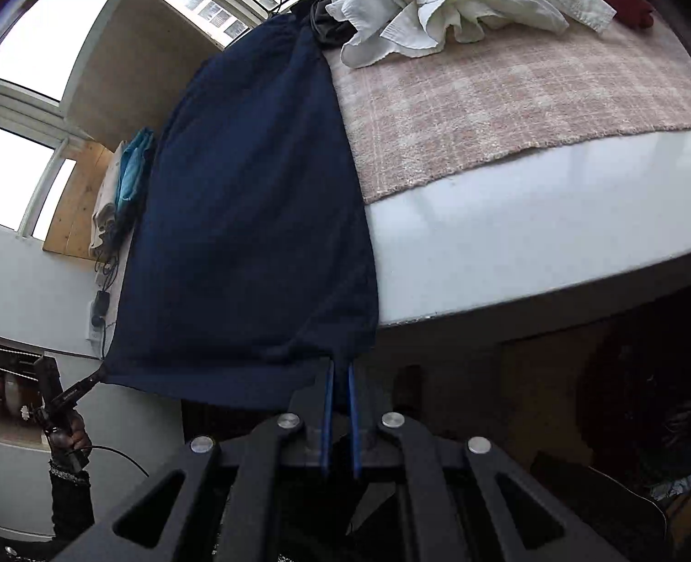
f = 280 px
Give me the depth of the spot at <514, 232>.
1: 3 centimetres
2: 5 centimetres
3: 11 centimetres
3
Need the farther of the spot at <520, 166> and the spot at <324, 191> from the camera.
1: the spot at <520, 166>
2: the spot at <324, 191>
2
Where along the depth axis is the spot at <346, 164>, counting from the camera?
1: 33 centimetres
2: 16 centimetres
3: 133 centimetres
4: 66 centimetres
2
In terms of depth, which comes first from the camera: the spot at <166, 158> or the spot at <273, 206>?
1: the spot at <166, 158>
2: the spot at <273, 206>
2
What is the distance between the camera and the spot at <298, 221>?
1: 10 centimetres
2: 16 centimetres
2
